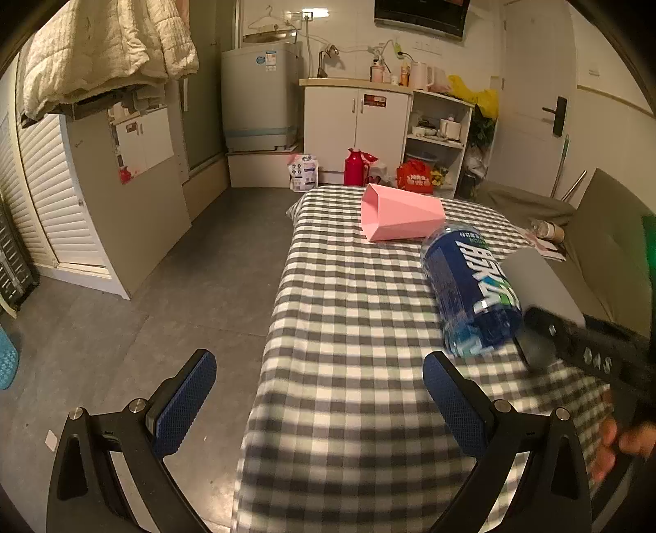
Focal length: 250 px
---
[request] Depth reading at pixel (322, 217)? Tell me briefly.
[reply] I'd estimate 0.342 m.
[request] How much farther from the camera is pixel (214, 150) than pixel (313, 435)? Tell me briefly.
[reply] Close to 1.380 m.
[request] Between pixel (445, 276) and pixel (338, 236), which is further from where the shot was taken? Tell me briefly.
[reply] The more distant is pixel (338, 236).
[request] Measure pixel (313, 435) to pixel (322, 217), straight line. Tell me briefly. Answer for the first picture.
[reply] 0.275 m or so.
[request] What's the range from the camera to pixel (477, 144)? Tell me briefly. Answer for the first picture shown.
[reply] Roughly 1.534 m from the viewpoint.
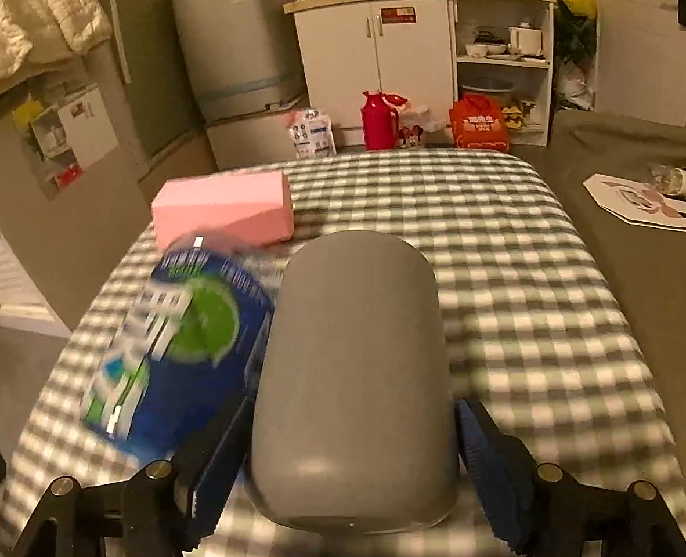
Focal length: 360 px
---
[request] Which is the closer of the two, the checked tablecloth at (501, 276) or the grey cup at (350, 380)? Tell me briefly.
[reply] The grey cup, I think.
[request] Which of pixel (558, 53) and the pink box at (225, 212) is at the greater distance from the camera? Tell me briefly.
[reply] It would be pixel (558, 53).
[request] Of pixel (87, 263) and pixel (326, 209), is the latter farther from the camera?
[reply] no
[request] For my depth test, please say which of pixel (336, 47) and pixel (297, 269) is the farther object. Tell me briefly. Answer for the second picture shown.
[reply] I think pixel (336, 47).
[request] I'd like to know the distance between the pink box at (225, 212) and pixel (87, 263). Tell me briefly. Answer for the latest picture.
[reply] About 1.146 m.
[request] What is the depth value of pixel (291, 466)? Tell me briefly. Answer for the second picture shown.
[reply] It's about 0.080 m away.
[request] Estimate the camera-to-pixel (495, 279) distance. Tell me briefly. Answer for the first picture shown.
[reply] That's 0.155 m.
